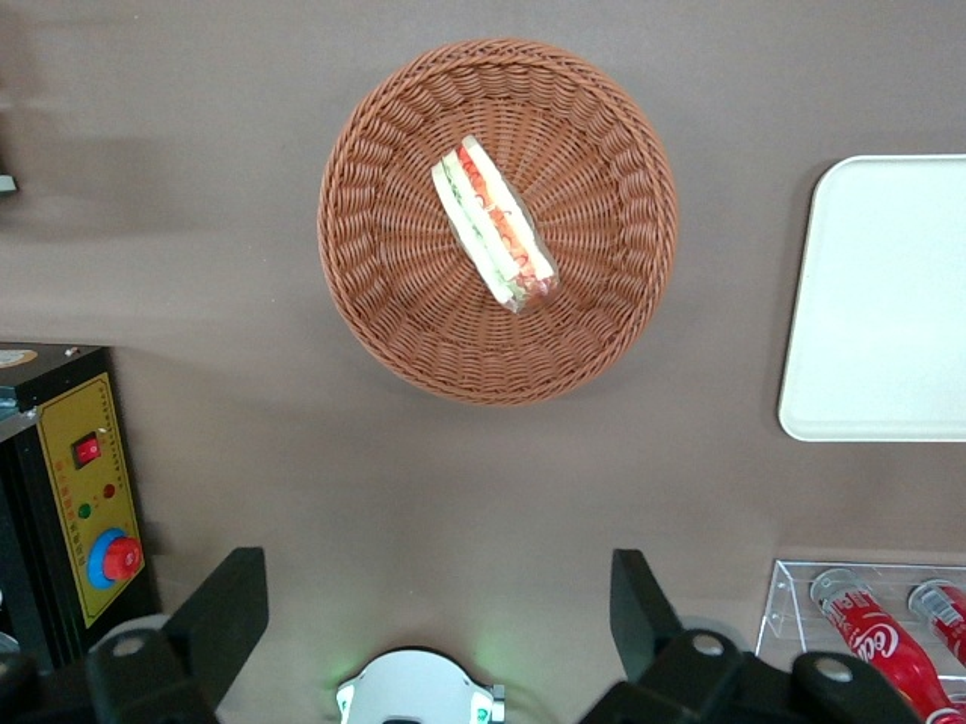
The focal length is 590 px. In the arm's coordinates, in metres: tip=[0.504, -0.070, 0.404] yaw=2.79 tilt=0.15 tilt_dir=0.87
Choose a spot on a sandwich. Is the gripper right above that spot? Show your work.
Sandwich: pixel (494, 225)
Spot straight below the gripper: (492, 299)
Error right in the image ≈ 0.005 m
Error up in the image ≈ 0.071 m
Image right, in the arm's axes = (cos(yaw), sin(yaw)) = (cos(2.79), sin(2.79)) = (-0.939, 0.344)
Image up, in the arm's axes = (-sin(yaw), cos(yaw)) = (-0.344, -0.939)
Move = error right × image right + error up × image up = 0.005 × (-0.939, 0.344) + 0.071 × (-0.344, -0.939) = (-0.029, -0.065) m
New position = tip + move = (0.504, -0.070) + (-0.029, -0.065) = (0.475, -0.135) m
Length of the move = √((-0.029)² + (-0.065)²) = 0.071 m
Lined up (within 0.02 m)? 0.071 ≥ 0.02, so no
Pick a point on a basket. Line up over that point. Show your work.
Basket: pixel (379, 288)
Spot straight below the gripper: (492, 299)
Error right in the image ≈ -0.102 m
Error up in the image ≈ 0.012 m
Image right, in the arm's axes = (cos(yaw), sin(yaw)) = (cos(2.79), sin(2.79)) = (-0.939, 0.344)
Image up, in the arm's axes = (-sin(yaw), cos(yaw)) = (-0.344, -0.939)
Move = error right × image right + error up × image up = -0.102 × (-0.939, 0.344) + 0.012 × (-0.344, -0.939) = (0.092, -0.046) m
New position = tip + move = (0.504, -0.070) + (0.092, -0.046) = (0.596, -0.116) m
Length of the move = √(0.092² + (-0.046)²) = 0.103 m
Lined up before the move (within 0.02 m)? 0.103 ≥ 0.02, so no
